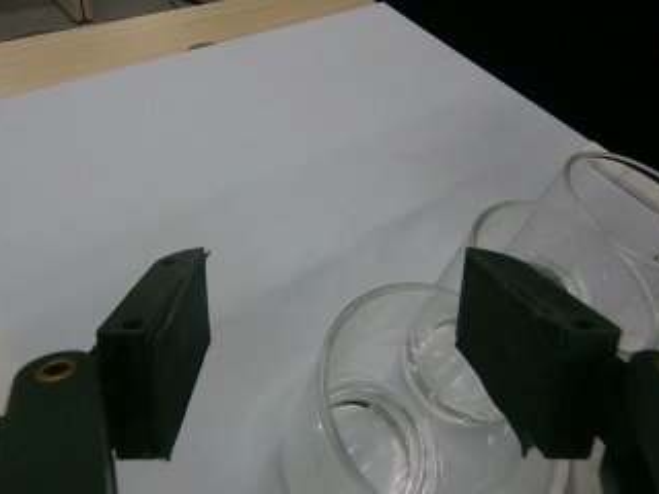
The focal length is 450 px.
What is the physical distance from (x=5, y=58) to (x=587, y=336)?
0.409 meters

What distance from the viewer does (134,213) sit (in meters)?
0.239

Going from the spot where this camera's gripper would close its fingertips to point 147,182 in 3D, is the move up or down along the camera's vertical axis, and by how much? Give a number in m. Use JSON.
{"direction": "up", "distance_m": 0.046}

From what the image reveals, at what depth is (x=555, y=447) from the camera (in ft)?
0.246

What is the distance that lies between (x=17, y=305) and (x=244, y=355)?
0.105m

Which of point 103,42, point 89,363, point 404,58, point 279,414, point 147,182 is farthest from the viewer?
point 404,58

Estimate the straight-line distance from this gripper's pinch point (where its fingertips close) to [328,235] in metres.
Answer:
0.152

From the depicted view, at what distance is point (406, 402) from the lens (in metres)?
0.215

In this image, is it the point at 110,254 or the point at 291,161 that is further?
the point at 291,161

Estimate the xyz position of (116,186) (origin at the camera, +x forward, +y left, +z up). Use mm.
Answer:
(247, 122, 35)

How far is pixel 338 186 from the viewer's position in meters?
0.294

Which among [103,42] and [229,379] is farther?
[103,42]

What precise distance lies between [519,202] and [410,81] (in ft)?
0.809

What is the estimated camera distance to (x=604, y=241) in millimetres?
190

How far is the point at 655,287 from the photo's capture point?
0.194 metres

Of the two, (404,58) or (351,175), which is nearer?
(351,175)

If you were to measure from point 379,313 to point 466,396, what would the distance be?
0.323ft

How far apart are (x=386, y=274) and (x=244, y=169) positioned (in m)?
0.110

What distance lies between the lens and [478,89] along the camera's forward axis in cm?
42.0

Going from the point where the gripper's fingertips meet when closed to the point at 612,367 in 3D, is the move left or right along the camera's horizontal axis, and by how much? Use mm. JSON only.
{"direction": "right", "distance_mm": 41}

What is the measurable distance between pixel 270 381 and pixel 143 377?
5.60 inches

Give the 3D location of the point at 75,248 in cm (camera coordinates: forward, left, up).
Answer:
(21.7, 12.9, 0.0)

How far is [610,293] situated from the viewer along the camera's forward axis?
0.624 feet

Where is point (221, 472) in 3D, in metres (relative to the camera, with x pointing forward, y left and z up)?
(0.175, 0.043, -0.090)

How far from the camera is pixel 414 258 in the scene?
0.896 feet

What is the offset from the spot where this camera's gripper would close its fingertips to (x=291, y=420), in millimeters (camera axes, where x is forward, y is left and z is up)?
(76, 18, -67)

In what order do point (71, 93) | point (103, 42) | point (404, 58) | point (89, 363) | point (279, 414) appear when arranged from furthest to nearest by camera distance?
point (404, 58) > point (103, 42) > point (71, 93) > point (279, 414) > point (89, 363)
